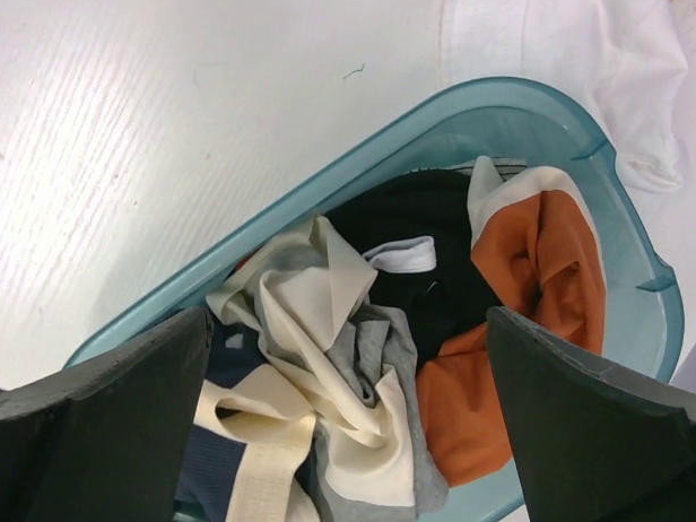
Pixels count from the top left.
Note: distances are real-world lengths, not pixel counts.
Euclidean the spot at pixel 341,449–the spot at pixel 512,234: 150 mm
Euclidean the spot at pixel 689,42–the spot at pixel 161,222: 404 mm
Euclidean the spot at pixel 250,37–the spot at pixel 623,438: 312 mm
the spot at pixel 250,37 camera distance: 314 mm
the spot at pixel 623,438/the spot at pixel 161,222 closer to camera: the spot at pixel 623,438
more remote of the spot at pixel 341,449 and the spot at pixel 37,244: the spot at pixel 37,244
